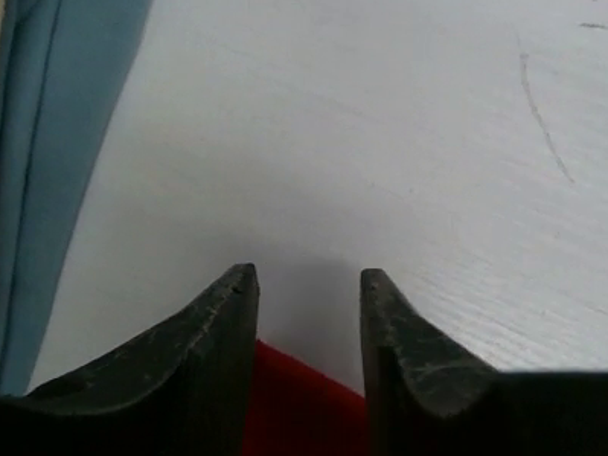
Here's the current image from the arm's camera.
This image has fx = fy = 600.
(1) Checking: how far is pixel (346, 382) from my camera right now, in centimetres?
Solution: ~16.5 cm
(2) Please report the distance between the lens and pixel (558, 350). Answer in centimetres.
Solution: ~16.1 cm
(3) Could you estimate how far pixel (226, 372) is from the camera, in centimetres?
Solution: ~10.1 cm
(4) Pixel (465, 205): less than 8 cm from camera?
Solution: no
